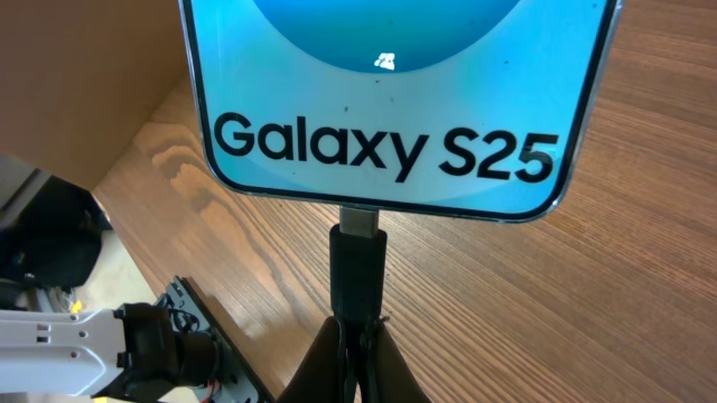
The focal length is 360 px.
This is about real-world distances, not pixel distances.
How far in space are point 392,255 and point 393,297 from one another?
49 millimetres

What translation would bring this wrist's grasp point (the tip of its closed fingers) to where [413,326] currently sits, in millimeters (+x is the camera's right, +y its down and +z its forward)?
(65, 103, 301)

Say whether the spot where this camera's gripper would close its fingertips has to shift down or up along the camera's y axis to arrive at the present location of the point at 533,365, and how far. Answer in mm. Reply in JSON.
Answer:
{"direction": "down", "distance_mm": 120}

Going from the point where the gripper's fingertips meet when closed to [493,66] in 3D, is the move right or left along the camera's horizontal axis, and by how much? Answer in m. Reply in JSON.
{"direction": "right", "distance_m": 0.023}

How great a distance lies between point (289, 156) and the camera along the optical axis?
0.073 meters

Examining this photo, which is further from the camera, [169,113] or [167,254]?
[169,113]

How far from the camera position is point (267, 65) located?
67 mm

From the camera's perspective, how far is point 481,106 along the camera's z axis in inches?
2.48

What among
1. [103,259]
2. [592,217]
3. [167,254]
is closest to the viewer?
[592,217]

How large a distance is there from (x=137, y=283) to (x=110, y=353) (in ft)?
5.706

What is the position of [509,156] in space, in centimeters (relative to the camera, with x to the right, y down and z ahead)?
(2.8, -0.8, 6.5)

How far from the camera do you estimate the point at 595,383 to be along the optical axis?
314mm

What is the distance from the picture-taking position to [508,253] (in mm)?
385

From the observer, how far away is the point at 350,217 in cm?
8.1

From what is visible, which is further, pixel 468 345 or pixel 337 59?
pixel 468 345

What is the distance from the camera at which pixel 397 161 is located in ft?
0.227

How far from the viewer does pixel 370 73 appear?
6.4cm

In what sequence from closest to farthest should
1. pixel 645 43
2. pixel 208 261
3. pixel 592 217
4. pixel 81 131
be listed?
1. pixel 592 217
2. pixel 645 43
3. pixel 208 261
4. pixel 81 131

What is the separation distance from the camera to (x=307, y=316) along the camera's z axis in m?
0.454

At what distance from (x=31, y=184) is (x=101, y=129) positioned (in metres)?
1.664

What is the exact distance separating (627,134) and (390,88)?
42.6 cm

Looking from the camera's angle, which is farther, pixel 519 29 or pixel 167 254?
pixel 167 254

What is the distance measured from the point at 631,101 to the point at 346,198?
1.484 ft

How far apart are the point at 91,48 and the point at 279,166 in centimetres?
83.1

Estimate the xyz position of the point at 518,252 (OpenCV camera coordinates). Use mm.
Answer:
(172, 55, 381)

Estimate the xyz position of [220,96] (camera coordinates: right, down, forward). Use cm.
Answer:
(-2.6, -2.0, 7.0)

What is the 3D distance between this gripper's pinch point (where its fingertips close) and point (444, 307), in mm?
322
